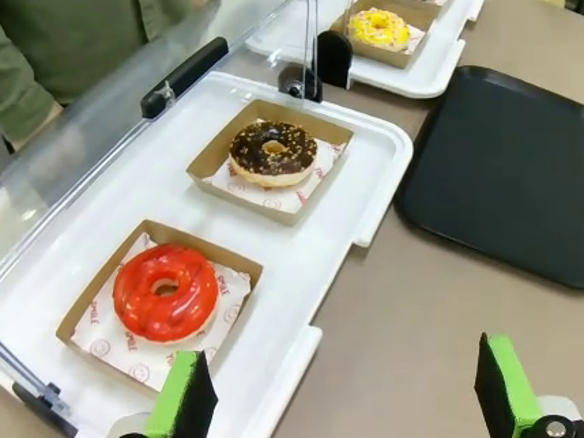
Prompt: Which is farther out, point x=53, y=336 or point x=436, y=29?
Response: point x=436, y=29

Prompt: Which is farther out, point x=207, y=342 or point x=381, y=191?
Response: point x=381, y=191

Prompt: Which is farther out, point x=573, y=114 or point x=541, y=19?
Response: point x=541, y=19

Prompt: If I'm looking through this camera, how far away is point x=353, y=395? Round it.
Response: 0.39 metres

